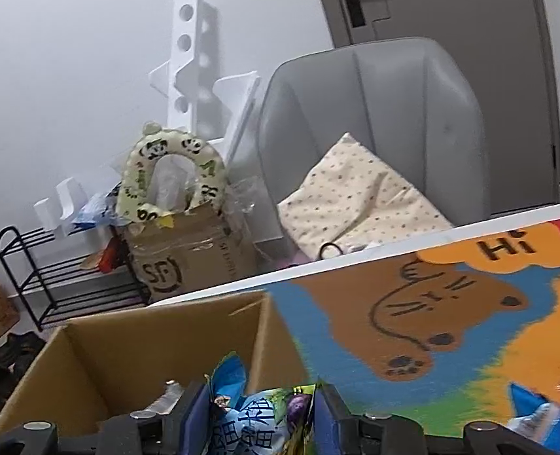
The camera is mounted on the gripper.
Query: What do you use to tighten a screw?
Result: a screwdriver
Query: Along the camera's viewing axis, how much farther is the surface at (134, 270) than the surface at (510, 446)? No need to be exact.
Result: 191 cm
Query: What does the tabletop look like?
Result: colourful, with a brown cartoon animal
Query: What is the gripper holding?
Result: a shiny, colourful wrapped item
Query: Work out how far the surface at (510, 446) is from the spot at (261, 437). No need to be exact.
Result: 7 cm
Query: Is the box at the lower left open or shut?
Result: It is open at the top.
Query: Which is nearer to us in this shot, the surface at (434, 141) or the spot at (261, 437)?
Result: The spot at (261, 437)
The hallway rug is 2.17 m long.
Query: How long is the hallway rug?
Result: The hallway rug is 2.17 m long.
